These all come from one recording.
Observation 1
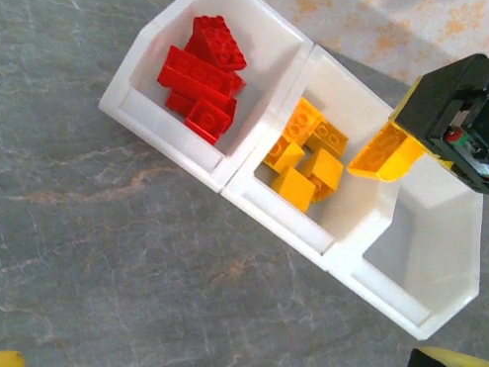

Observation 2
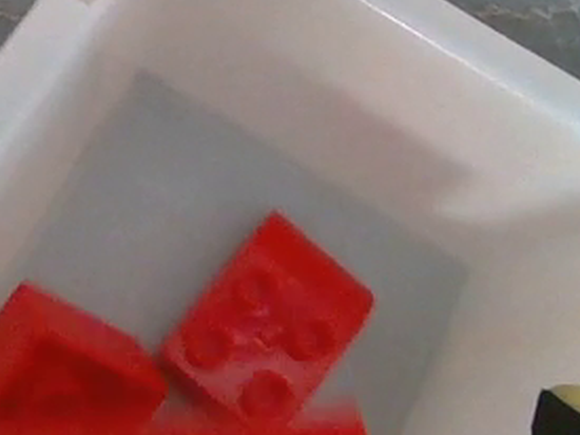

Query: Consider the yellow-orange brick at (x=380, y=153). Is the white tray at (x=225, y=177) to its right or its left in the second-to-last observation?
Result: left
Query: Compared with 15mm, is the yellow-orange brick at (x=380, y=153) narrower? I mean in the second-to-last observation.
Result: no
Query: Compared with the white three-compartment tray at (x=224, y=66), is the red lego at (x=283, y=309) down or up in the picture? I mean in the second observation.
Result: down
